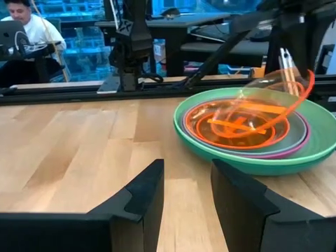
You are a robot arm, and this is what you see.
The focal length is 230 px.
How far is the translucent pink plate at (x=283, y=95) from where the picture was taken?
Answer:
That's 41.8 cm.
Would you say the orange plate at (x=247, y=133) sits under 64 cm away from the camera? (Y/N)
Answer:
Y
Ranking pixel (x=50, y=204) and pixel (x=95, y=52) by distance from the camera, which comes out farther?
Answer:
It's pixel (x=95, y=52).
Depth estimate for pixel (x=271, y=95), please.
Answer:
Roughly 42.6 cm from the viewpoint.
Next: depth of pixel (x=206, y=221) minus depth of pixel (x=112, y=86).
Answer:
-33.6 cm.
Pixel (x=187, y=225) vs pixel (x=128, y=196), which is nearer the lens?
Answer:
Pixel (x=128, y=196) sits closer.
